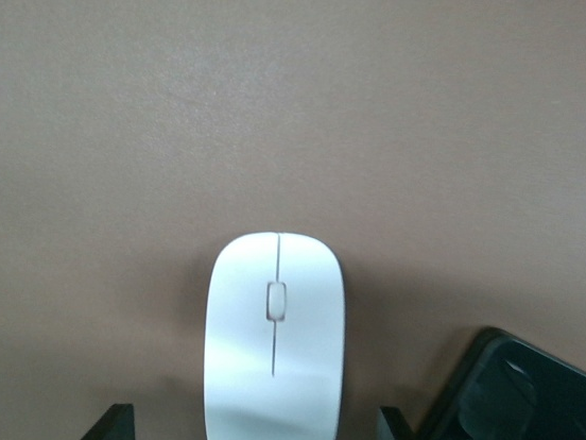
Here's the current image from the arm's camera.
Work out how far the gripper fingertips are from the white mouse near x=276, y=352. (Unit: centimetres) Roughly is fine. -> 3
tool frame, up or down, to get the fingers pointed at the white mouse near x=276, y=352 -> up
